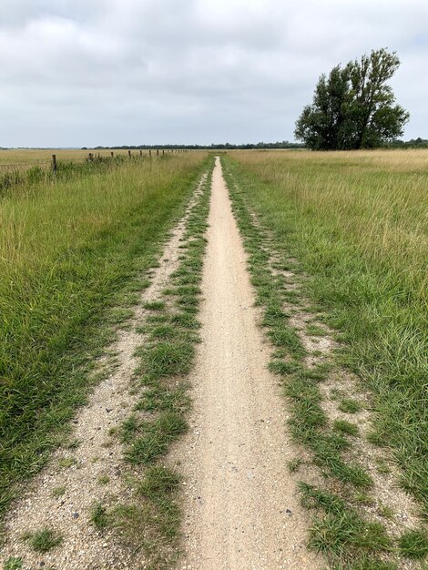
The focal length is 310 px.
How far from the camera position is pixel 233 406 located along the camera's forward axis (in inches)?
104

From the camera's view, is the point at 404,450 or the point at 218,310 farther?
the point at 218,310

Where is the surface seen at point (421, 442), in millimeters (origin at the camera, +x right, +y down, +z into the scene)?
(1506, 1148, 2217)

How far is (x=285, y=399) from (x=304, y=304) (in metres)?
1.90

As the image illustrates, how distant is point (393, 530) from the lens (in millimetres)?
1731

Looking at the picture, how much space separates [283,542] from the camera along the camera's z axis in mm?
1703

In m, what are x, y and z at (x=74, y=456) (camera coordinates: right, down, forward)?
(-1.01, 1.23, 2.19)

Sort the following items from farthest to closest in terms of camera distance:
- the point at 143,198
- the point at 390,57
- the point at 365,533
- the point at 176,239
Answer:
the point at 390,57 > the point at 143,198 > the point at 176,239 > the point at 365,533

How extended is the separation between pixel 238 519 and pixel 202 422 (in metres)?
0.76

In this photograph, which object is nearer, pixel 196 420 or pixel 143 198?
pixel 196 420

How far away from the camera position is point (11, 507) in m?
1.86

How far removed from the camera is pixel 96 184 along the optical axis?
33.5ft

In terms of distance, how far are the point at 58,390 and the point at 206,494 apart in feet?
5.37

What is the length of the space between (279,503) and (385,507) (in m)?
0.64

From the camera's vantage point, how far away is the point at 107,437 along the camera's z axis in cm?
235

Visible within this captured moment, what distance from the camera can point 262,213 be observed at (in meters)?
9.76

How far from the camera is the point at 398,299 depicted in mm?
4082

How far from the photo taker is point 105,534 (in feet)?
5.68

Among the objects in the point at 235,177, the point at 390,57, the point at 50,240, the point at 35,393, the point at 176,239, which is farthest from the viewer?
the point at 390,57

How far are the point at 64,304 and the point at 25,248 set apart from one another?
5.33 ft

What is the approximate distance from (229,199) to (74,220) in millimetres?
7219

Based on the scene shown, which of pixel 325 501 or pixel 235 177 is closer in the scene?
pixel 325 501

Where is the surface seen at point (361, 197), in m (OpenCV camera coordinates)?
(4.35, -2.60, 9.02)
